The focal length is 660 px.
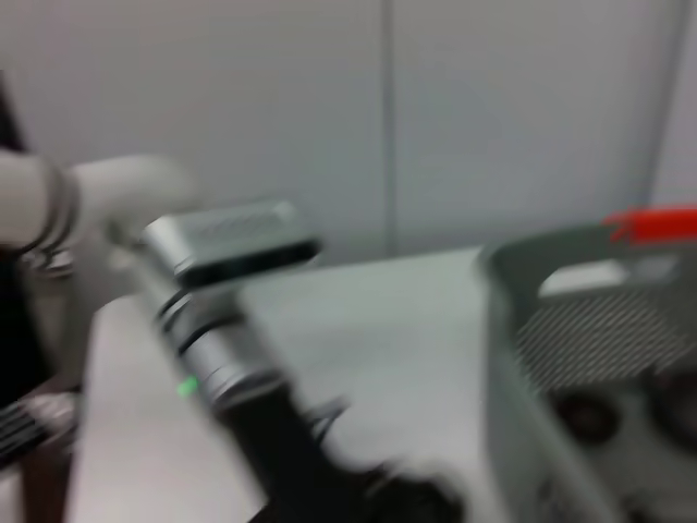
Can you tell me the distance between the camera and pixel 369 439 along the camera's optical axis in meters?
0.548

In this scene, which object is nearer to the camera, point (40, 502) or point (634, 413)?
point (634, 413)

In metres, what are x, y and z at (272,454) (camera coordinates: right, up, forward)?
(-0.044, -0.101, 0.354)

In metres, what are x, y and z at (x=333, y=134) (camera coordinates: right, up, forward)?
(-0.024, 0.148, 0.747)

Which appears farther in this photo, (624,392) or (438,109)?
(438,109)

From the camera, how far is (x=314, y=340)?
0.657 metres

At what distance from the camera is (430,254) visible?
77.6 centimetres

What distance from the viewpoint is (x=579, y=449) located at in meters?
0.532

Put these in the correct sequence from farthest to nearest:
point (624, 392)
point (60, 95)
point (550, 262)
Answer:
point (60, 95) > point (624, 392) > point (550, 262)

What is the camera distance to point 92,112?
680 mm

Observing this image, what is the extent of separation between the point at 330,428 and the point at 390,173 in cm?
34.6

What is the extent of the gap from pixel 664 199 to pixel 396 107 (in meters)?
0.395

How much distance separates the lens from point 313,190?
2.567 ft

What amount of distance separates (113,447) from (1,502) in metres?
0.301

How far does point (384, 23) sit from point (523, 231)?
0.336 meters

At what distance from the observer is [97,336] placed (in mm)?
684

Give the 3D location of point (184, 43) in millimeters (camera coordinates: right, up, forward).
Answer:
(-169, 220, 657)

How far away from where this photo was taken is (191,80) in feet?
2.231

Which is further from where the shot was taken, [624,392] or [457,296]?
[457,296]

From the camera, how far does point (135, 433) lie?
1.869ft

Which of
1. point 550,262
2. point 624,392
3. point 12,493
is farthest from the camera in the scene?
point 12,493

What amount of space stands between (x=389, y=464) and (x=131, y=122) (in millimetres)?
436

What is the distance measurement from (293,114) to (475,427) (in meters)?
0.385
